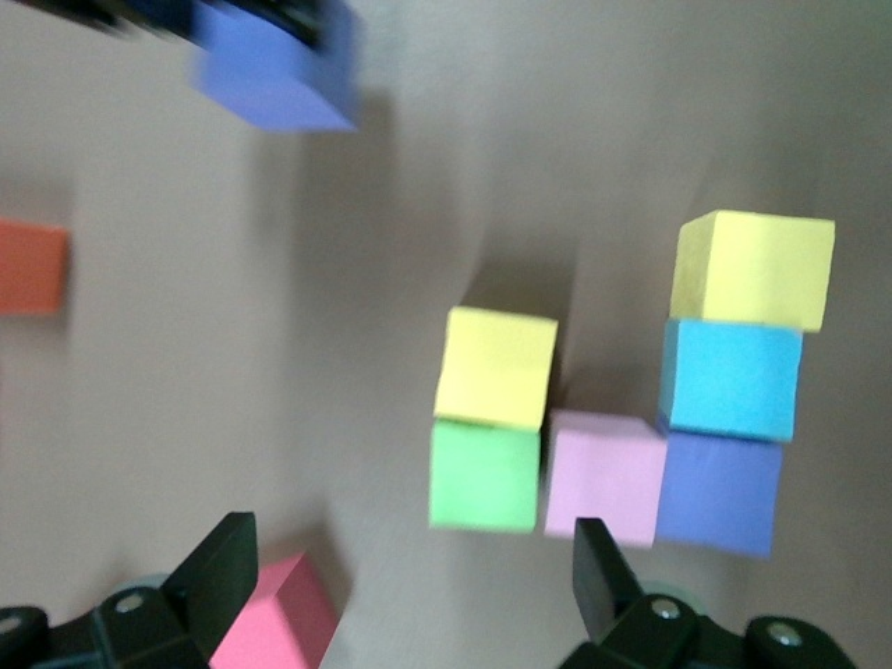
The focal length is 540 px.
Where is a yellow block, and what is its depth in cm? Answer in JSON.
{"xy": [747, 268], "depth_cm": 28.9}
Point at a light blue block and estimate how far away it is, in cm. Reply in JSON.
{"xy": [729, 382], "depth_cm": 29.0}
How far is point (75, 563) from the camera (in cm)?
40.1
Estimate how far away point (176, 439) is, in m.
0.386
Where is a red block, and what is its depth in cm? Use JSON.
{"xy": [32, 250], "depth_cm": 35.4}
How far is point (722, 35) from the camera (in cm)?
33.3
